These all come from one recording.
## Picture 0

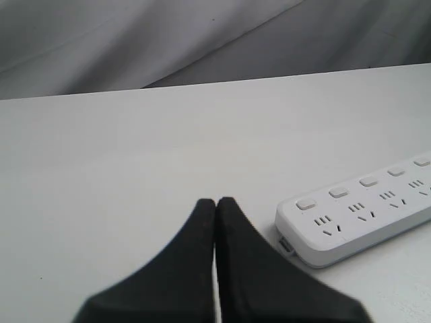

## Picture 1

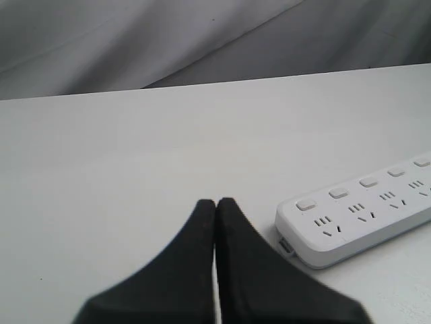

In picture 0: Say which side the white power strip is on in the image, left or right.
Right.
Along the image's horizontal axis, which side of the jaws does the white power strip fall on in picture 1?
Right.
